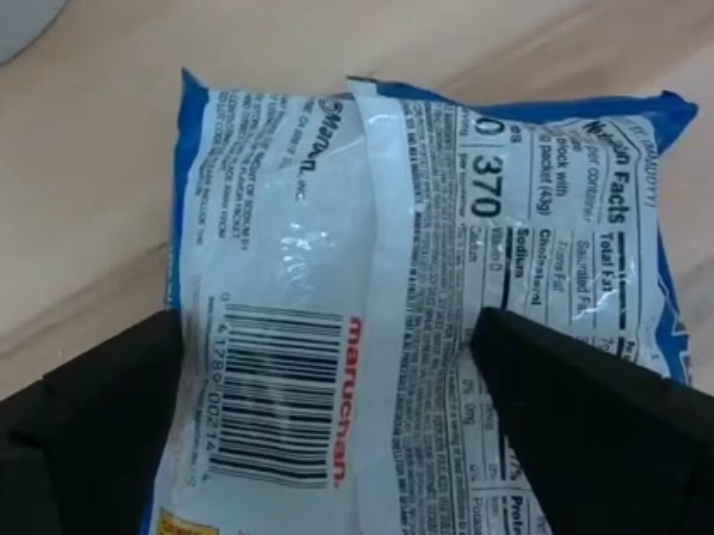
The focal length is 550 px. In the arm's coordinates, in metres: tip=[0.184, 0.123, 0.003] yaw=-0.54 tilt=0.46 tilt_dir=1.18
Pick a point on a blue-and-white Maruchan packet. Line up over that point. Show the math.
Blue-and-white Maruchan packet: pixel (414, 236)
Going straight down, the gripper lands at: (333, 337)
Gap right in the picture ≈ 0.015 m
Gap up in the picture ≈ 0.020 m
Picture right, in the arm's axes = (cos(yaw), sin(yaw)) = (cos(-0.54), sin(-0.54)) = (0.858, -0.514)
Picture up, in the arm's axes = (-sin(yaw), cos(yaw)) = (0.514, 0.858)
Move = gap right * picture right + gap up * picture up = 0.015 * (0.858, -0.514) + 0.020 * (0.514, 0.858) = (0.023, 0.009) m
Target = tip + move = (0.184, 0.123) + (0.023, 0.009) = (0.207, 0.132) m
Distance to move = sqrt(0.023^2 + 0.009^2) = 0.025 m
Lined up to begin with (within 0.02 m)? 0.025 >= 0.02, so no
